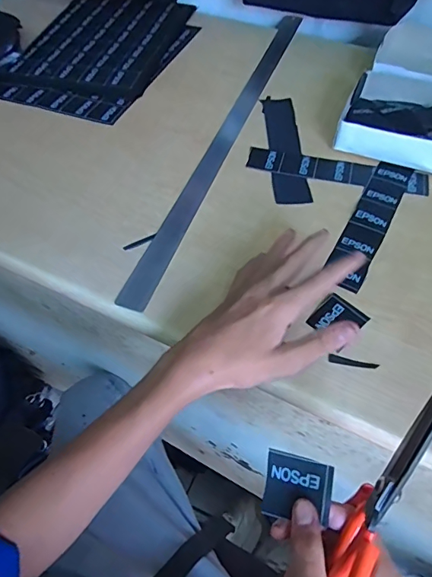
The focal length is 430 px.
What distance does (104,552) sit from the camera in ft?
1.532

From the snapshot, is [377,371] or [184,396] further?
[377,371]

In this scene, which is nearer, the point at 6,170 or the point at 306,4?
the point at 6,170

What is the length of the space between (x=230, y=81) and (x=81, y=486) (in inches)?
21.46

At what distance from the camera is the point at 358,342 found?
1.196ft

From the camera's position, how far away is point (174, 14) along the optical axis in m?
0.731

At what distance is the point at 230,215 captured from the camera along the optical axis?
1.506 ft

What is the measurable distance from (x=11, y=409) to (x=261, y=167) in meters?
0.645

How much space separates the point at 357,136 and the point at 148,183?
243 millimetres

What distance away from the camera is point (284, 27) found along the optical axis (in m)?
0.721

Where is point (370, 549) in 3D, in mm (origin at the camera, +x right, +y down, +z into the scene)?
(82, 139, 230)

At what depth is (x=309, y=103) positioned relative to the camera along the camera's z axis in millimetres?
583

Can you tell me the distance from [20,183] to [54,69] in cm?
22.4

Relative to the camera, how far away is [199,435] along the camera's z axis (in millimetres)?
723

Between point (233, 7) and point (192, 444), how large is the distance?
81.2 cm

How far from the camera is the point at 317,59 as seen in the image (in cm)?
64.4

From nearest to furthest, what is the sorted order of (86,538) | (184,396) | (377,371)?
(184,396) < (377,371) < (86,538)

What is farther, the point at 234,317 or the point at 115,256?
the point at 115,256

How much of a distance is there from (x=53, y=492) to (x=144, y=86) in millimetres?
528

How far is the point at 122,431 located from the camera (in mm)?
315

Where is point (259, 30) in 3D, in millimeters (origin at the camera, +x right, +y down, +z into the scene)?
(73, -428, 716)

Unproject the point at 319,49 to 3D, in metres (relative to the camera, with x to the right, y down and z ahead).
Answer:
(0.159, -0.369, 0.666)

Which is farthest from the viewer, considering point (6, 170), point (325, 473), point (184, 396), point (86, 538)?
point (6, 170)
